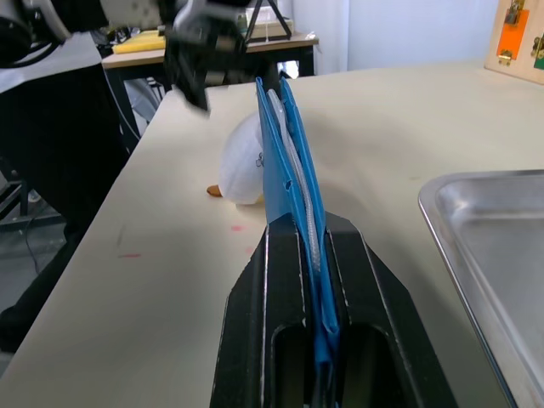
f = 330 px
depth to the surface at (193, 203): 11.6 inches
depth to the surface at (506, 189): 9.3 inches
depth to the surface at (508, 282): 7.2 inches
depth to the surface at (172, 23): 10.8 inches
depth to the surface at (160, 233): 10.3 inches
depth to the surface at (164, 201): 12.0 inches
